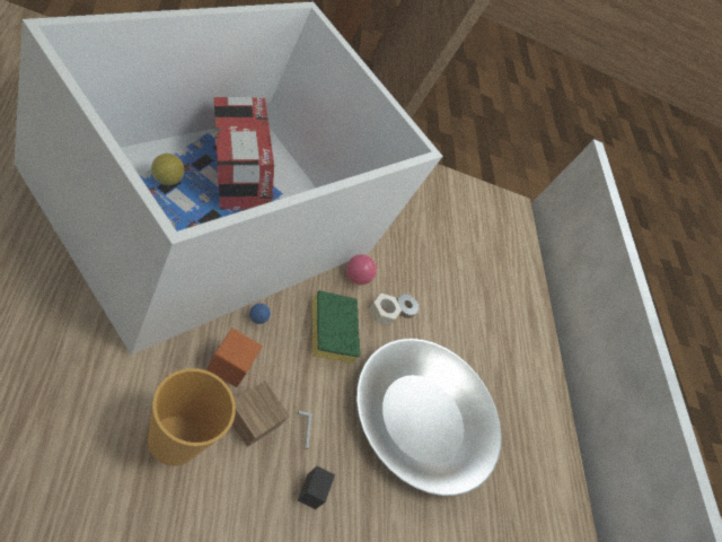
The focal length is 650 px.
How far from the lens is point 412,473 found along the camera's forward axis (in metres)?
0.799

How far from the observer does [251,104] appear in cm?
91.9

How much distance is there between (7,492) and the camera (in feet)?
2.019

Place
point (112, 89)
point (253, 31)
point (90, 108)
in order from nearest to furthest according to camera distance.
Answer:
point (90, 108)
point (112, 89)
point (253, 31)

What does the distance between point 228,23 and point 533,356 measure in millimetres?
666

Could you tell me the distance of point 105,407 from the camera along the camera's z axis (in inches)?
27.54

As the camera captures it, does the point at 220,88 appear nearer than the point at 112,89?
No

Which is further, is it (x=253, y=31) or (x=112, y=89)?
(x=253, y=31)

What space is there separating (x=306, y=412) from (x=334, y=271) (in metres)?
0.235

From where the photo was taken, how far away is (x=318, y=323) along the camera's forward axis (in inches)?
33.67

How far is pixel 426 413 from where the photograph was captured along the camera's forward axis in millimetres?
874

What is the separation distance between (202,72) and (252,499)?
55.6 centimetres

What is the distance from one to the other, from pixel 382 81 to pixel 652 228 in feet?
4.340

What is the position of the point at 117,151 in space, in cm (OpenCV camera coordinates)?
(-23.2, -11.4, 61.8)

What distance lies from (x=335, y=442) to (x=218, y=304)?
0.726 ft

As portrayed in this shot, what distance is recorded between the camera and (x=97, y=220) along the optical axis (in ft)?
2.262

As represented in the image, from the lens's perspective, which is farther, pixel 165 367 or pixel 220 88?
pixel 220 88

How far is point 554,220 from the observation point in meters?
1.217

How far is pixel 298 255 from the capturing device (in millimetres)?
817

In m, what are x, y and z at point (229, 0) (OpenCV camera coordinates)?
(-0.473, -0.972, 2.330)

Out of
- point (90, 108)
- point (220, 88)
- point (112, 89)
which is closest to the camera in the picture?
point (90, 108)

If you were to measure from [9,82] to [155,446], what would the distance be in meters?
0.559

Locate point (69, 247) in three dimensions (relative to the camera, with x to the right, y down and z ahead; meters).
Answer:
(-0.349, -0.028, 0.775)
